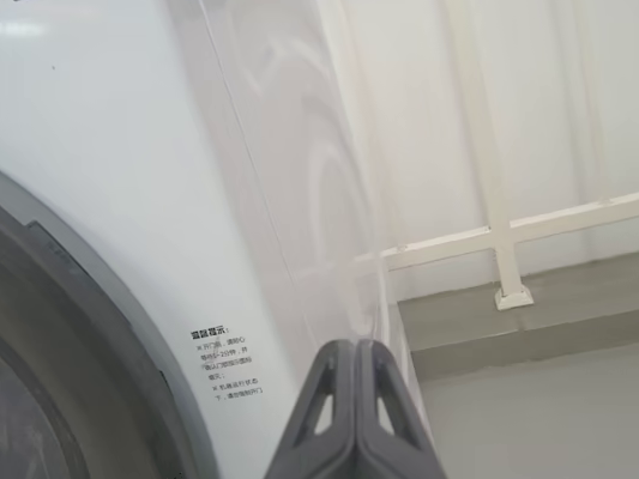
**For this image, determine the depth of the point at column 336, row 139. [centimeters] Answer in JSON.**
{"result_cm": 54.0}

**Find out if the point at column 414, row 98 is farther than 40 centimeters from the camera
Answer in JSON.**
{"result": true}

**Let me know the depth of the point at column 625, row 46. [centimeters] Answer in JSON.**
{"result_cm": 98.7}

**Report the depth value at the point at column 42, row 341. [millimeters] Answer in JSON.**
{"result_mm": 283}

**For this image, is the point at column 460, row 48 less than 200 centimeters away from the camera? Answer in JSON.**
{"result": true}

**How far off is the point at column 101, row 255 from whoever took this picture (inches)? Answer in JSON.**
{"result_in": 11.9}

